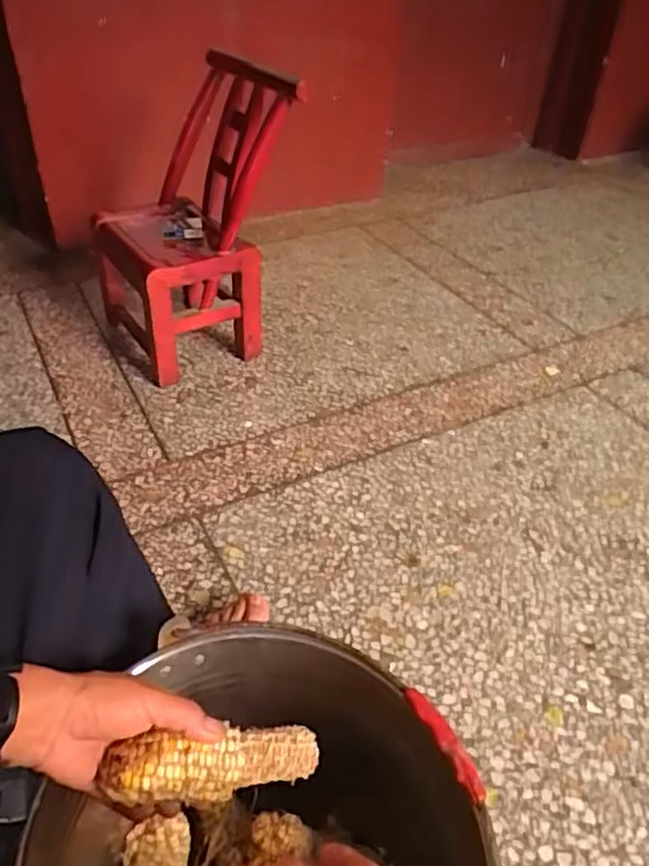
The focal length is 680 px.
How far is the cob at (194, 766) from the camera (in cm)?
47.8
